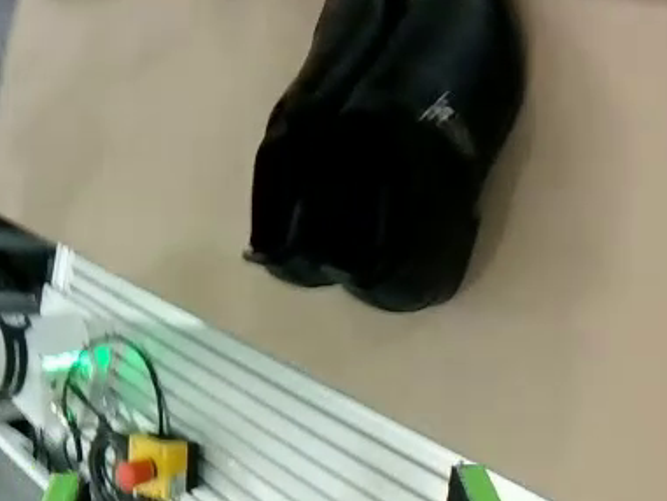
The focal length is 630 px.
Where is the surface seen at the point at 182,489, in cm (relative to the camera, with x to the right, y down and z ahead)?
(-19.0, 30.7, 75.8)

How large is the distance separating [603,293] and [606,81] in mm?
134

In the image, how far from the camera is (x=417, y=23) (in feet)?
1.299

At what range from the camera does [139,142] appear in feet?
2.209

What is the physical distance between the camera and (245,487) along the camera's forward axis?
0.728 m

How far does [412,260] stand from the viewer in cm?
37.6

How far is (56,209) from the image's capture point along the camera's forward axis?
0.781 meters

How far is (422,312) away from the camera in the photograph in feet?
1.467

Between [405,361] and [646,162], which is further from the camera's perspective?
[405,361]

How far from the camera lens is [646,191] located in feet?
1.171

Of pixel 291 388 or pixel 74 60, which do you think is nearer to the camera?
pixel 291 388

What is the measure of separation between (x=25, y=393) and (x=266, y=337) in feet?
1.795

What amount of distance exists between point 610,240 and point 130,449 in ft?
2.371

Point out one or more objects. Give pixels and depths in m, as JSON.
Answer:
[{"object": "tan tabletop", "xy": [664, 317], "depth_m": 0.345}]

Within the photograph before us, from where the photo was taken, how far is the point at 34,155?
0.835 metres

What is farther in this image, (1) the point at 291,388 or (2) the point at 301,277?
(1) the point at 291,388

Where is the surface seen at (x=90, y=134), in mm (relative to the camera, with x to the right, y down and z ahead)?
(-297, -150, 739)

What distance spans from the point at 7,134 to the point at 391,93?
0.766 meters
